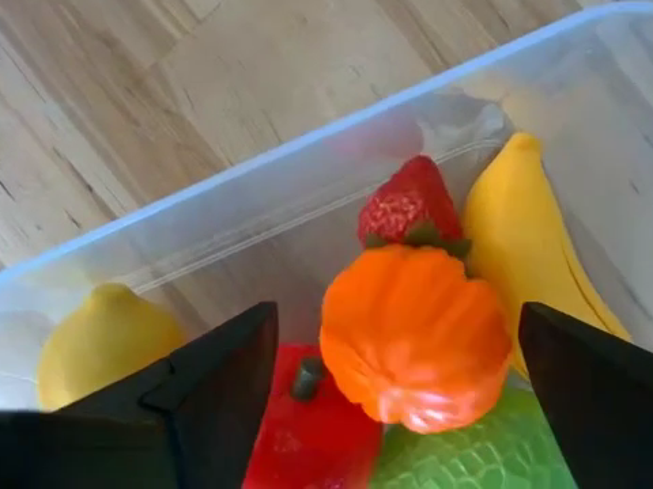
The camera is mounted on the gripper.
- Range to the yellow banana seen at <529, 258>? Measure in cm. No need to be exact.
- 12 centimeters
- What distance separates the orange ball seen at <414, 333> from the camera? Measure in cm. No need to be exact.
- 10 centimeters
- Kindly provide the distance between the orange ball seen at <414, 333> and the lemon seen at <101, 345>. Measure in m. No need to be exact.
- 0.09 meters
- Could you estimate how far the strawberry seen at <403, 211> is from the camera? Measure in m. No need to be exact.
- 0.12 meters
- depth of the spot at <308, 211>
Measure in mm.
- 157 millimeters
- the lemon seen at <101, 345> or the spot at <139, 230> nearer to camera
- The lemon seen at <101, 345>
